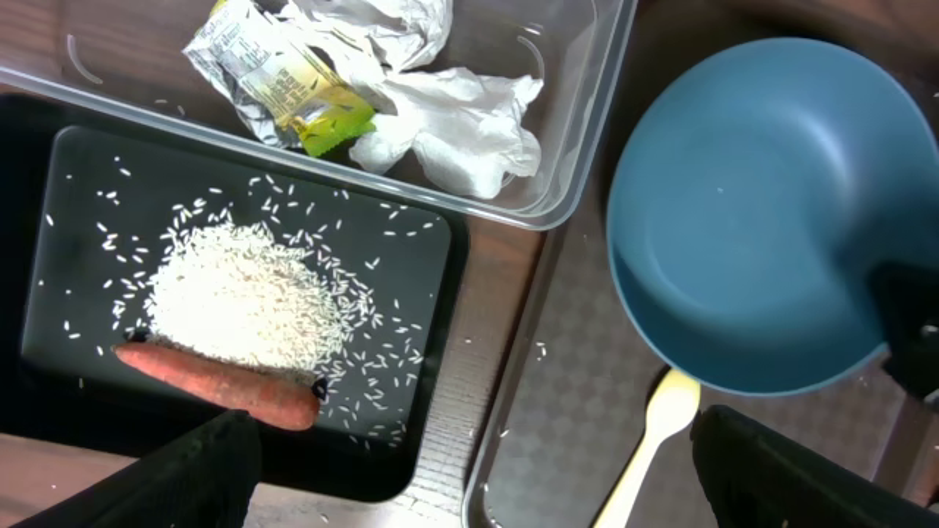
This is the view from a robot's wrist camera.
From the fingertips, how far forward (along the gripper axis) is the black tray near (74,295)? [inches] Looks like 7.4 inches.
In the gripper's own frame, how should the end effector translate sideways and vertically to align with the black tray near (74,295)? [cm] You'd move 25.1 centimeters left and 7.6 centimeters down.
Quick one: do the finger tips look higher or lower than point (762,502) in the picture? The finger tips are higher in the picture.
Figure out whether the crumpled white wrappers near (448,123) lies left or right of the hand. I'm going with left.
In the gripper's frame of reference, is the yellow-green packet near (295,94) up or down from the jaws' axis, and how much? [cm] Shift 3.9 centimeters up.
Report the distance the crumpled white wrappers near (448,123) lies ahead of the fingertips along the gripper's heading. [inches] Roughly 7.7 inches.
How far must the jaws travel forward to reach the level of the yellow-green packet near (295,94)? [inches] About 8.8 inches.
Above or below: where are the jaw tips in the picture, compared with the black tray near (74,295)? The jaw tips appear below the black tray near (74,295) in the picture.
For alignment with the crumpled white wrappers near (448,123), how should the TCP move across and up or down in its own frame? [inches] It's 0.5 inches left and 1.0 inches up.
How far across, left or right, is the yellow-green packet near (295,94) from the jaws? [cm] Something like 10.4 centimeters left.
